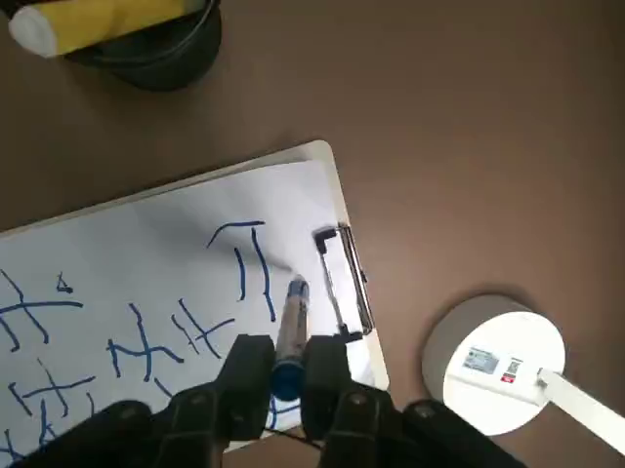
In terms of distance to the camera, between the spot at pixel (x=232, y=429) and the spot at pixel (x=151, y=126) the larger belongs to the spot at pixel (x=151, y=126).
The straight-line distance between the spot at pixel (x=468, y=327) and the spot at pixel (x=342, y=192) is 14.8 centimeters.
From the lens, the spot at pixel (x=138, y=224) is about 25.4 centimeters away.
Measured in 3D, the distance from the spot at pixel (x=567, y=194) to the spot at pixel (x=151, y=126) is 33.9 centimeters.
Of the spot at pixel (x=342, y=192) and the spot at pixel (x=567, y=194), the lower depth value goes to the spot at pixel (x=342, y=192).
The spot at pixel (x=393, y=232) appears at a camera distance of 29.9 centimeters.
